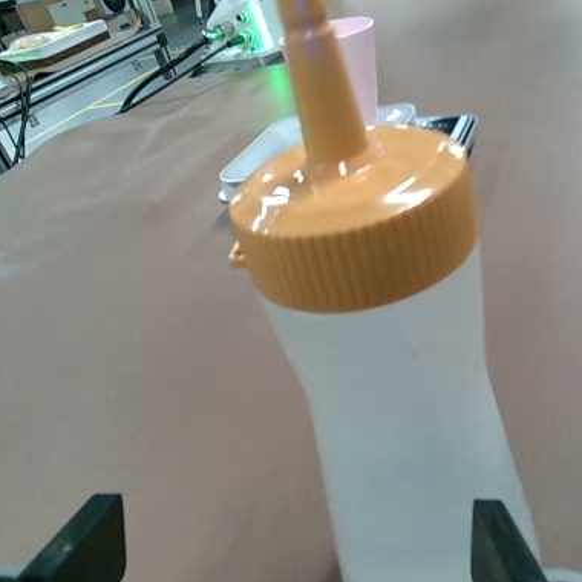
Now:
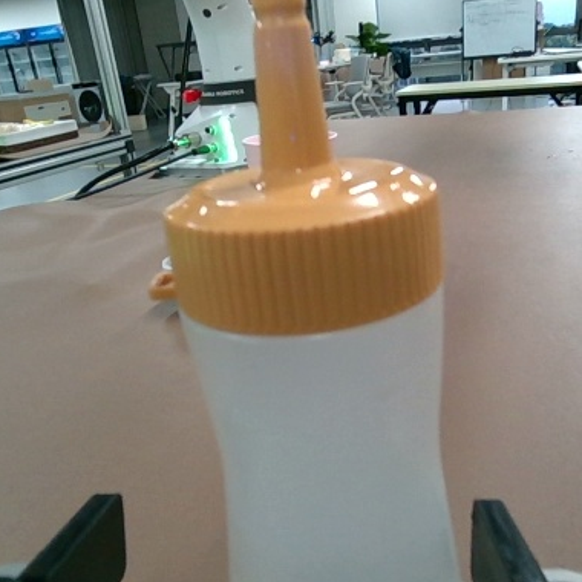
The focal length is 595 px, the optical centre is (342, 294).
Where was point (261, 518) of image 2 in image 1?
[347, 432]
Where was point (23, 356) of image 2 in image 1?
[112, 278]
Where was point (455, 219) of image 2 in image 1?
[504, 88]
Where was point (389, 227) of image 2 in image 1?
[426, 214]
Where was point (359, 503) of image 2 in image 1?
[423, 417]
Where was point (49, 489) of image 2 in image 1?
[162, 396]
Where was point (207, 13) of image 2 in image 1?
out of view
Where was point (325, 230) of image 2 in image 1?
[374, 226]
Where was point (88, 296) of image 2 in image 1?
[156, 213]
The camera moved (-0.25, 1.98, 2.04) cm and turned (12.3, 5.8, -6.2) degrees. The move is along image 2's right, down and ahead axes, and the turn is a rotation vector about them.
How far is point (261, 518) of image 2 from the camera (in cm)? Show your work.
Match in image 1: (347, 432)
Lens distortion: small
Without the rotation = (347, 432) rotated by (-12.3, -5.8, 6.2) degrees = (261, 573)
Shift in y = 573 - 518 = 55 px
Pixels from centre = 573 - 294 = 279 px
Depth = (focal length * move down - pixels from centre * move ahead) / shift = (595 * 1.98 - 279 * 2.04) / 55 = (1178.1 - 569.16) / 55 = 608.94 / 55 = 11.1 cm
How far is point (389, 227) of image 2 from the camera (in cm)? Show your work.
Match in image 1: (426, 214)
Lens distortion: small
Without the rotation = (426, 214) rotated by (-12.3, -5.8, 6.2) degrees = (366, 348)
Shift in y = 348 - 227 = 121 px
Pixels from centre = 348 - 294 = 54 px
Depth = (focal length * move down - pixels from centre * move ahead) / shift = (595 * 1.98 - 54 * 2.04) / 121 = (1178.1 - 110.16) / 121 = 1067.94 / 121 = 8.8 cm
